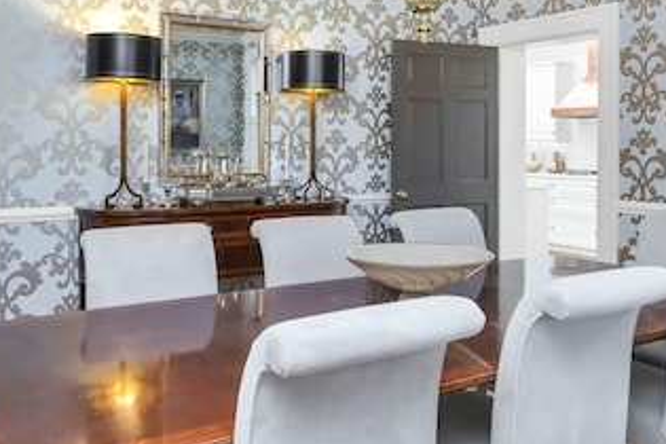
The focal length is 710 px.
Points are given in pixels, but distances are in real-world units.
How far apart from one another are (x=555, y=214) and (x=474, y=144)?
3554mm

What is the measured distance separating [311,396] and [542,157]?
7.85 meters

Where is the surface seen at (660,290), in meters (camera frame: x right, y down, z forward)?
(0.75, 0.15, 1.66)

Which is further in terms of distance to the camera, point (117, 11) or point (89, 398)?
point (117, 11)

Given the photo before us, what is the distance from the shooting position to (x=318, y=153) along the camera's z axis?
4.49 meters

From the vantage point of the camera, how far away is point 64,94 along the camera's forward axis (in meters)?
3.68

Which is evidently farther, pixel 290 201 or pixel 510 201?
pixel 510 201

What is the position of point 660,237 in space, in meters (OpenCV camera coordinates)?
(1.44, 0.06, 3.19)

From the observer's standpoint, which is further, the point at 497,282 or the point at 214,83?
the point at 214,83

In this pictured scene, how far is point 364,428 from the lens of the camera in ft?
4.30

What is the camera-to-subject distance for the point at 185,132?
4.03m

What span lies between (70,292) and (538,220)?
4871 millimetres

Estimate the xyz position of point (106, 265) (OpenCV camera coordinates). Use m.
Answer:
(-0.76, 0.14, 2.39)

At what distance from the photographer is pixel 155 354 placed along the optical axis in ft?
5.78

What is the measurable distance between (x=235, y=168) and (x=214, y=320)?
2.23 meters

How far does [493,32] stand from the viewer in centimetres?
496

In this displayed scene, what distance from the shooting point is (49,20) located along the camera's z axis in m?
3.60

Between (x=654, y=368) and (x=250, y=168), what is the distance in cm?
251

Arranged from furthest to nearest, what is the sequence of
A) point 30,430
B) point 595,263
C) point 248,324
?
point 595,263 → point 248,324 → point 30,430

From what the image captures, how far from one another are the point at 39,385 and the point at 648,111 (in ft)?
12.2

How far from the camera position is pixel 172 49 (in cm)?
395

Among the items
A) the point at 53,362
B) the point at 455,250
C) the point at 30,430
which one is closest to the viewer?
the point at 30,430

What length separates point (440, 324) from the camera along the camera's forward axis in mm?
1252
